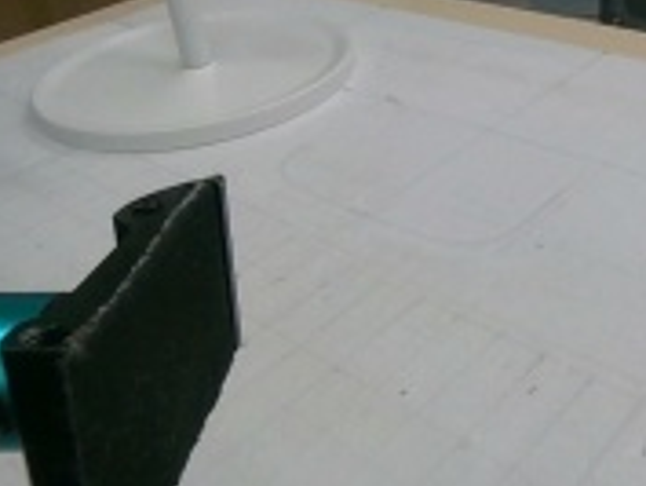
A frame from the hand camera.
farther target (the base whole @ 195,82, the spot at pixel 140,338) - The base whole @ 195,82
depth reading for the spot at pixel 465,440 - 25.6 cm
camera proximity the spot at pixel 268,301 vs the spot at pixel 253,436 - The spot at pixel 253,436
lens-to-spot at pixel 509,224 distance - 35.1 cm
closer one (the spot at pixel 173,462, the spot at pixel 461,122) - The spot at pixel 173,462
